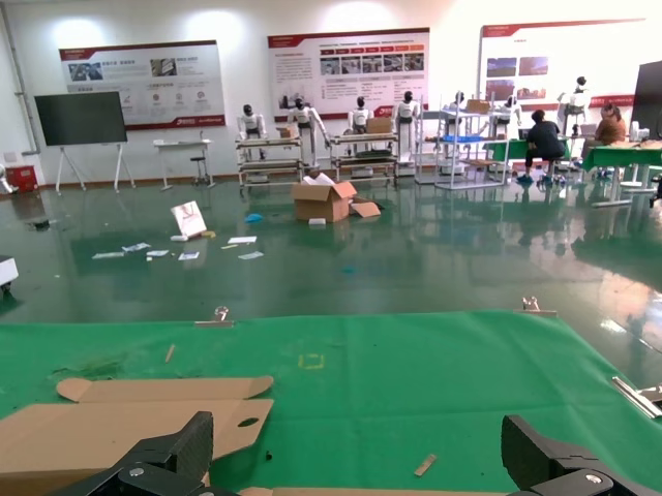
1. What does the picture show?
A large room with a shiny green floor, a green-covered table with cardboard in front, and humanoid robots, posters and seated people at the back.
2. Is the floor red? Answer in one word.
No
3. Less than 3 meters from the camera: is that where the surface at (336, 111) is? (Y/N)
N
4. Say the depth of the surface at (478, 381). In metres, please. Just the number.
0.56
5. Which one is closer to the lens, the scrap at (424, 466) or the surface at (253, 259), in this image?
scrap at (424, 466)
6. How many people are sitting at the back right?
Two people are sitting there.
